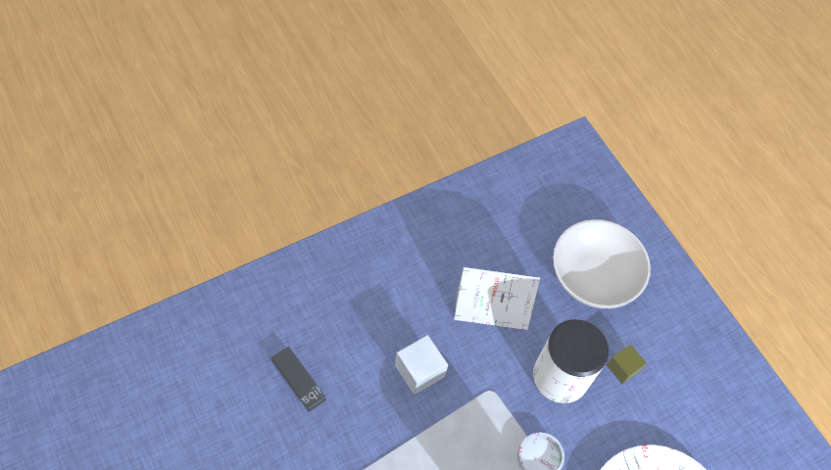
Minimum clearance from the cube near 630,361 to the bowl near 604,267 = 5cm
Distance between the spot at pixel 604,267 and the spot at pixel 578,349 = 21cm
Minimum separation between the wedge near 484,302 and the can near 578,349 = 4cm
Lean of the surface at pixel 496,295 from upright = 27 deg
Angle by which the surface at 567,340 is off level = 0 deg
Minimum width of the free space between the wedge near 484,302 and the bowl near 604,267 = 4cm
